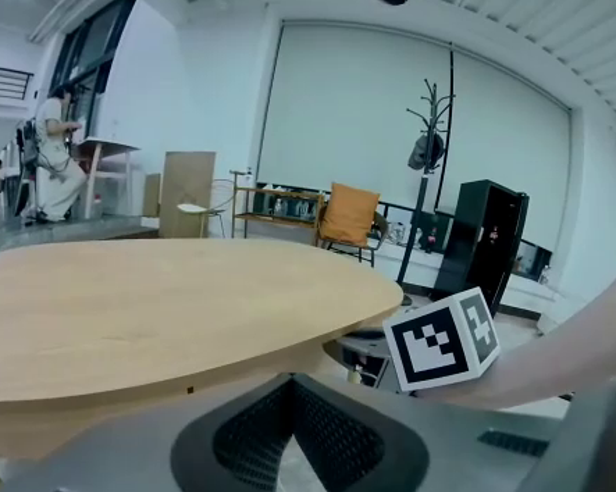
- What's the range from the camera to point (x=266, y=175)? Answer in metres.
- 2.07m
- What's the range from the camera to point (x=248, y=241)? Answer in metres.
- 0.68m
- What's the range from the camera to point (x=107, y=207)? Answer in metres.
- 1.91m
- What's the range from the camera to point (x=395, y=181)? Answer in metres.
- 1.91m
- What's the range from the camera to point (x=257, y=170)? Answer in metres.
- 2.06m
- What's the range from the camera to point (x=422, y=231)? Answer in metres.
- 1.91m
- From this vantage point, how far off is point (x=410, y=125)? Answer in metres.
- 1.80m
